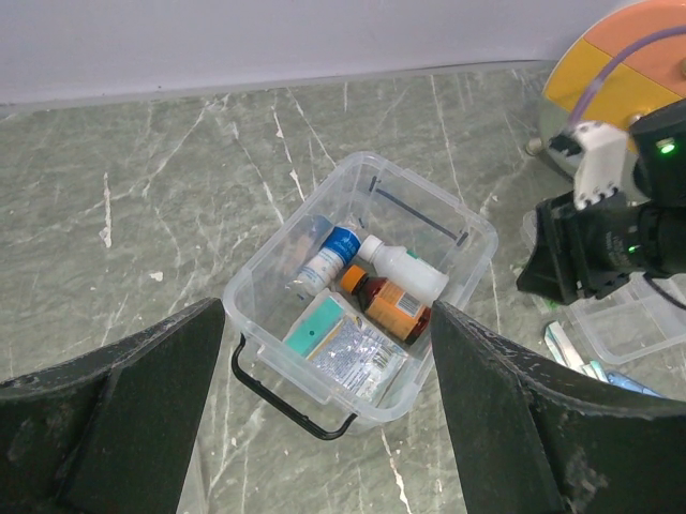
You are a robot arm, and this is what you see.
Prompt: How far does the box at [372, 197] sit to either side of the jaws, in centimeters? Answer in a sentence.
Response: The left/right gap between the gripper fingers and the box at [372, 197] measures 2.9 cm to the right.

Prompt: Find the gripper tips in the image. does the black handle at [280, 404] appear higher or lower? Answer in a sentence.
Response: The black handle at [280, 404] is lower in the image.

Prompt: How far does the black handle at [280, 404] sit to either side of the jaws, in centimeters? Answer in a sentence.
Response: The left/right gap between the gripper fingers and the black handle at [280, 404] measures 5.1 cm to the left.

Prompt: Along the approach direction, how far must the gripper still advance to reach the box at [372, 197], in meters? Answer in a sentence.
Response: Ignoring sideways offset, the box at [372, 197] is ahead of the fingertips along the gripper's axis by 0.268 m.

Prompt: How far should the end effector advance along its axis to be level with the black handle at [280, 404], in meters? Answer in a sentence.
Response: The gripper's remaining advance to be level with the black handle at [280, 404] is 0.044 m.

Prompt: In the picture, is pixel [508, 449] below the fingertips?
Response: Yes.

